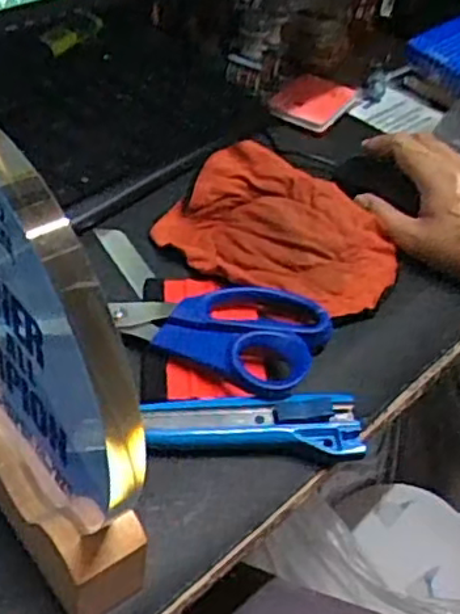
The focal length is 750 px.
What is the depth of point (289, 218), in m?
0.496
